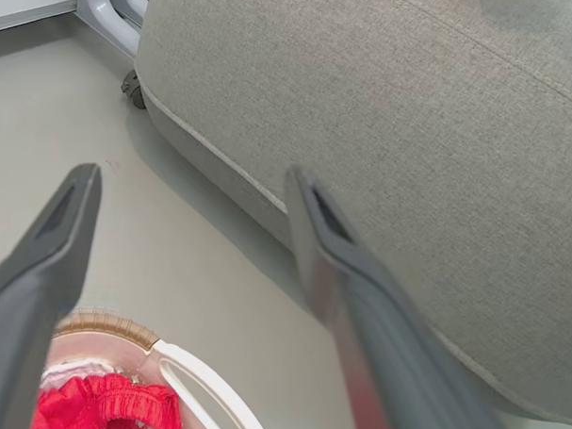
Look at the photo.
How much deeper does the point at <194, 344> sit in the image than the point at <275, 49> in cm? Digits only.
8.8
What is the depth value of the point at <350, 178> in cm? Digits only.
40.5
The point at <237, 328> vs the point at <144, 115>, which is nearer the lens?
point at <237, 328>
